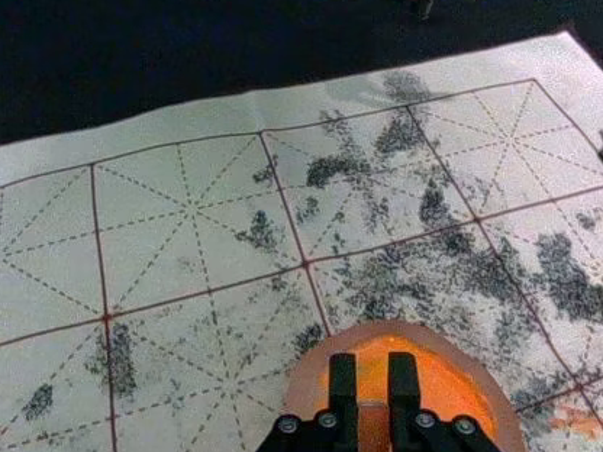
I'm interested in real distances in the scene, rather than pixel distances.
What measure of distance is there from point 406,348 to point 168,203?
0.498 ft

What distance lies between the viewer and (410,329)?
0.839 feet

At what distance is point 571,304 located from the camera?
10.81 inches

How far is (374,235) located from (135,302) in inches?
4.89

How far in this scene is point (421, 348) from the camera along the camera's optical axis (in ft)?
0.81

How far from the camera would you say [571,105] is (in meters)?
0.36

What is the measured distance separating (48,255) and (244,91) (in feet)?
0.51

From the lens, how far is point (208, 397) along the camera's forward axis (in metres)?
0.26

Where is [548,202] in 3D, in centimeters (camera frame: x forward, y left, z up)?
(31.4, -14.0, 1.3)

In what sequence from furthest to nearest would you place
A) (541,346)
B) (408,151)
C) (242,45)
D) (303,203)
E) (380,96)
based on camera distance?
(242,45), (380,96), (408,151), (303,203), (541,346)

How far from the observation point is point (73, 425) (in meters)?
0.25

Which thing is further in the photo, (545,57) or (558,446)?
(545,57)

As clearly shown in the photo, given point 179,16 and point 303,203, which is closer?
point 303,203

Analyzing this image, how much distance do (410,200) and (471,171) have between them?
0.04m

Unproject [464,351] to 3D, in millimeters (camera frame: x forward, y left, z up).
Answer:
(264, -76, -58)

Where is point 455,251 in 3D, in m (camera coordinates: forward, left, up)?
(0.296, -0.081, -0.013)

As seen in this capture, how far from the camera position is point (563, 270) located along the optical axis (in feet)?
0.94

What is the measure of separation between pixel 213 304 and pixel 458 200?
0.14 meters

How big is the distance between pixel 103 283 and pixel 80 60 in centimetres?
18.3

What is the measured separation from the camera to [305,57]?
0.39 meters

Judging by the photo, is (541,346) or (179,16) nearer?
(541,346)

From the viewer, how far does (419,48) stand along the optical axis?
0.40m

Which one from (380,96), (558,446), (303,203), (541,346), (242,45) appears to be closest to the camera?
(558,446)
